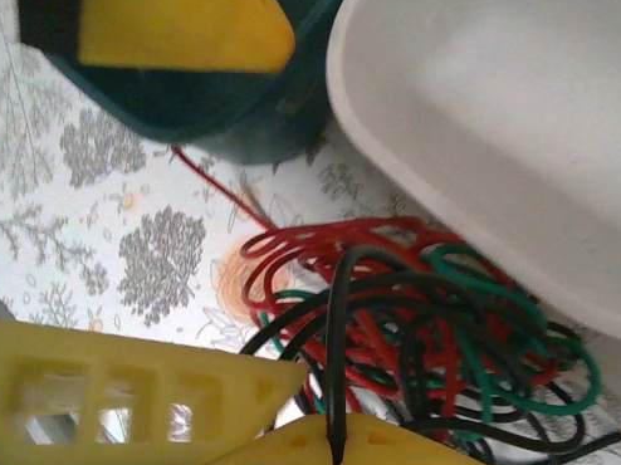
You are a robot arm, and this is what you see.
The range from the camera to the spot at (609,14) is 20 centimetres.
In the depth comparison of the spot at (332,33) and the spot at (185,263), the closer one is the spot at (332,33).
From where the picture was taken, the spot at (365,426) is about 8 centimetres away.
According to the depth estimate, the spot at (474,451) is 17 centimetres from the camera.
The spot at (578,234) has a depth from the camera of 18 centimetres.
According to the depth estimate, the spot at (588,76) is 19 centimetres from the camera.
